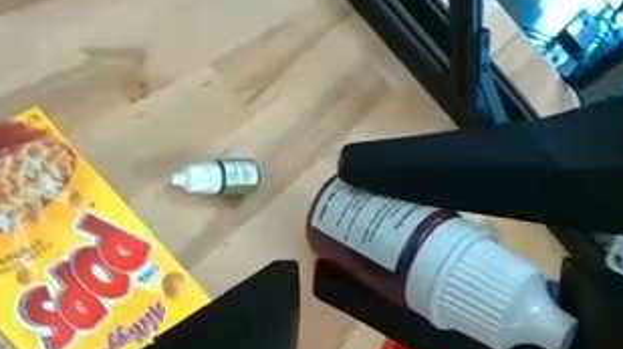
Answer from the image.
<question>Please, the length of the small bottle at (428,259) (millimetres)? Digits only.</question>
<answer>48</answer>
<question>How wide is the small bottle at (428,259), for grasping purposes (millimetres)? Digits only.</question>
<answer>17</answer>
